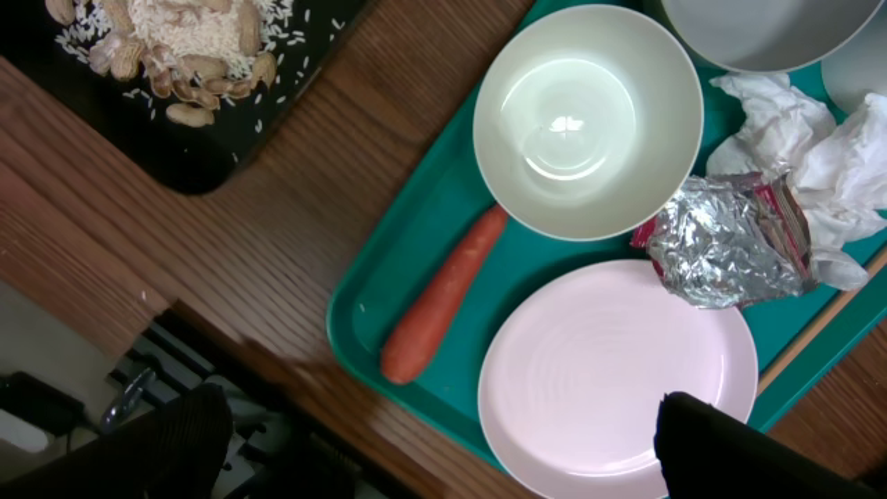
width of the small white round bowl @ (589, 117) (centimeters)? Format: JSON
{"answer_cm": 11.9}
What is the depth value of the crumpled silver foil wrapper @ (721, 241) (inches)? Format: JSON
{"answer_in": 9.9}
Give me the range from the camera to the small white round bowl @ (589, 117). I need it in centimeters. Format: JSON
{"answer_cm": 27.3}
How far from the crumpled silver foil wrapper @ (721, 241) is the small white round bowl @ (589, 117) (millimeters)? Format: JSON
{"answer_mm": 104}
